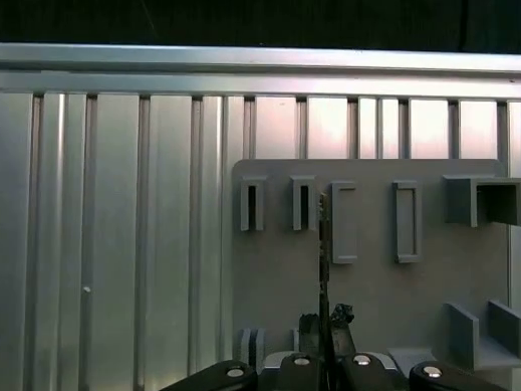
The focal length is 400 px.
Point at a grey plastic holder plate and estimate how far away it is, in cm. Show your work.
Location: (404, 263)
Edge pixels: (233, 256), (507, 256)
Apparent size = 507 − 233 = 274 px
Real size ≈ 20.7 cm
Distance = focal length × real size / apparent size = 400 × 20.7 / 274 = 30.2 cm
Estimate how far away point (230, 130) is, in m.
0.301
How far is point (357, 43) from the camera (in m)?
1.111
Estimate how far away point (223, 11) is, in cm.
110.1
